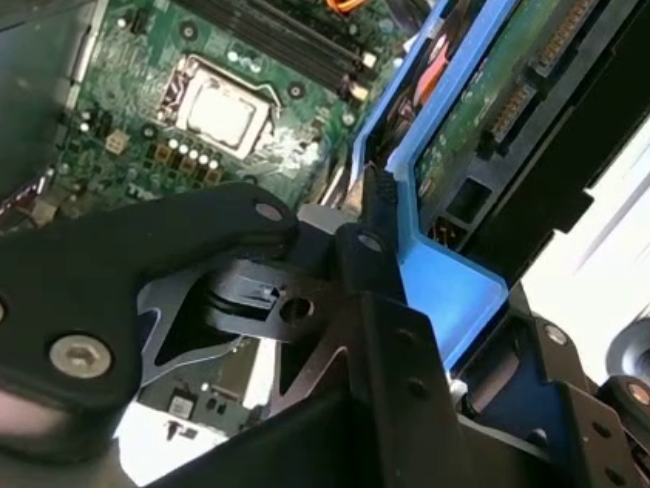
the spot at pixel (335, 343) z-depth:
9 centimetres.
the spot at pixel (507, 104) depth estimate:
12 centimetres.
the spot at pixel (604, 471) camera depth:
8 centimetres.
